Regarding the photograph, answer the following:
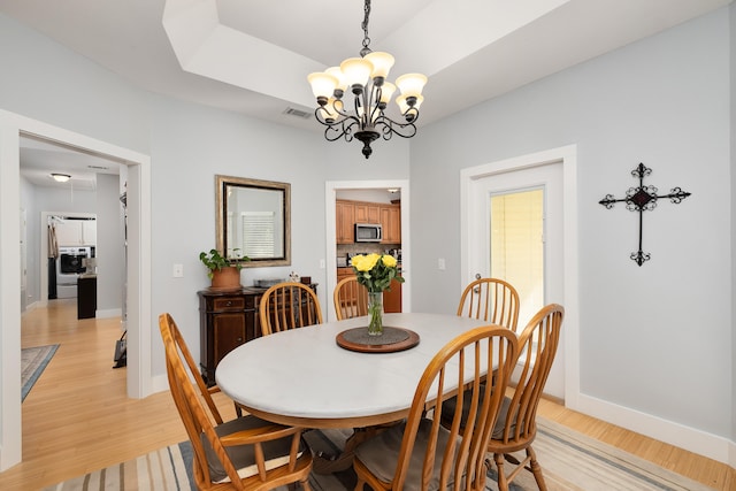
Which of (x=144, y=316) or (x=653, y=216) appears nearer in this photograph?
(x=653, y=216)

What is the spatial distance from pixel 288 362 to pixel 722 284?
96.0 inches

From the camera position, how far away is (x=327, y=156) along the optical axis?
3973mm

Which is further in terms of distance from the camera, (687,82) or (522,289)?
(522,289)

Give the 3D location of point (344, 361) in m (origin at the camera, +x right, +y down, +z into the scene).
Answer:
(-0.11, 0.52, 1.52)

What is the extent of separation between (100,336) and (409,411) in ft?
17.8

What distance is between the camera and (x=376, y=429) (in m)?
1.77

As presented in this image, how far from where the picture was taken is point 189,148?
314 cm

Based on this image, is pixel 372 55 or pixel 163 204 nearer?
pixel 372 55

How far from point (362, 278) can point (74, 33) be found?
241cm

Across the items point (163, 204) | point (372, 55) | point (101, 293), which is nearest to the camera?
point (372, 55)

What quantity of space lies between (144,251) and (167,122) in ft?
3.80

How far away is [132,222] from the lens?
2871 mm

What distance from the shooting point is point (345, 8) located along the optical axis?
235 cm

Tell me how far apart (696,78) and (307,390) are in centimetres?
276

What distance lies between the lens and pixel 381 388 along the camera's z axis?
4.08ft

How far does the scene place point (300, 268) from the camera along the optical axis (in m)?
3.79

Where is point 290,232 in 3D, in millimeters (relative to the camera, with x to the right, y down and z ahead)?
(-843, -137, 3701)

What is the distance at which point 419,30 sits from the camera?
256 centimetres

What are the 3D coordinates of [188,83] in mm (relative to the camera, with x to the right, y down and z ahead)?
(-1460, -1316, 2764)

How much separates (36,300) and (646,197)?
1007 cm

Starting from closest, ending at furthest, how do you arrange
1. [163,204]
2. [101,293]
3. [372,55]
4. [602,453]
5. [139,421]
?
1. [372,55]
2. [602,453]
3. [139,421]
4. [163,204]
5. [101,293]

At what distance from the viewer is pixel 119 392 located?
9.68 feet
